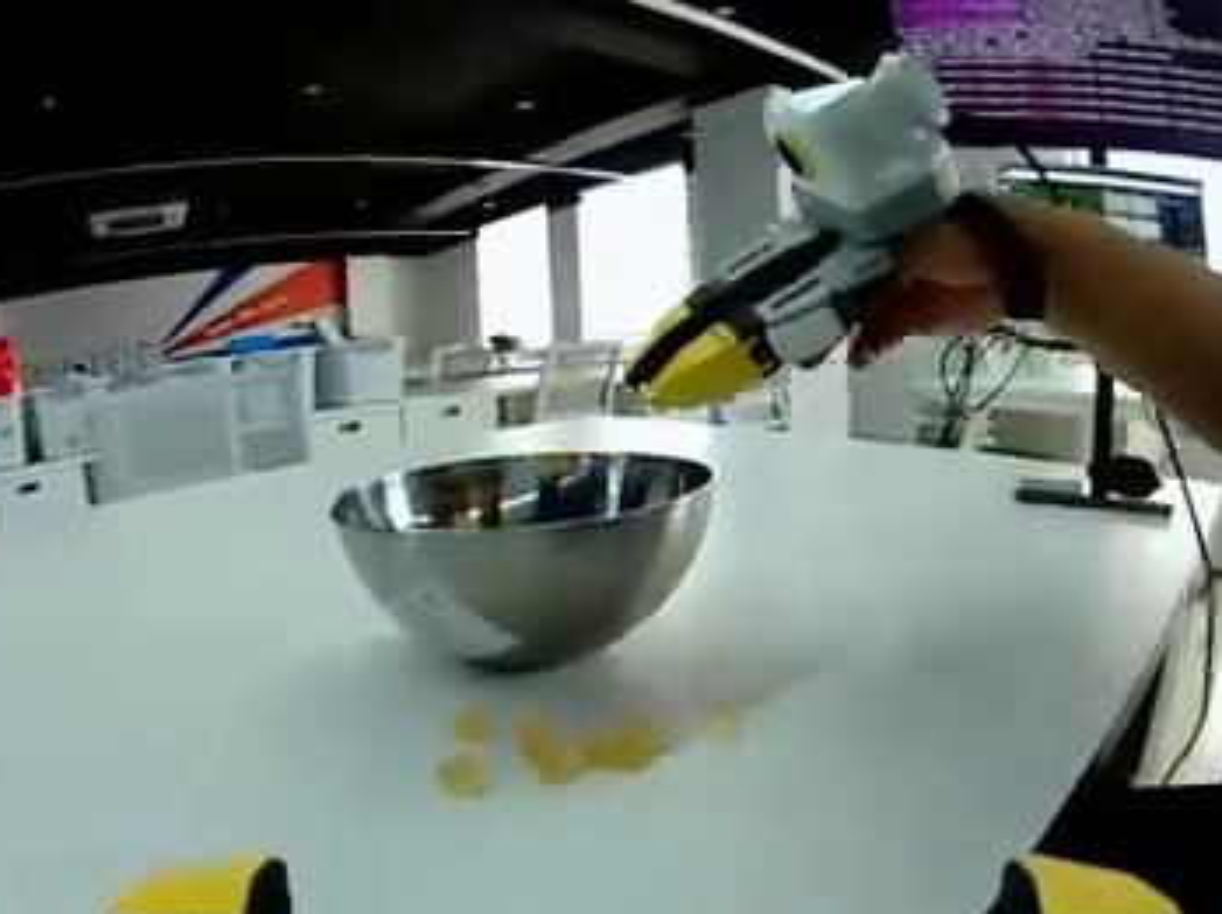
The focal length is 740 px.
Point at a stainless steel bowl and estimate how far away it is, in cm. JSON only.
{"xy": [526, 558], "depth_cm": 29.8}
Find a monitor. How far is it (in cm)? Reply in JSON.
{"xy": [1069, 40], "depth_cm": 77.3}
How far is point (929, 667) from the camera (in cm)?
34.5
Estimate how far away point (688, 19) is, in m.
3.26
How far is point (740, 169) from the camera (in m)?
4.44
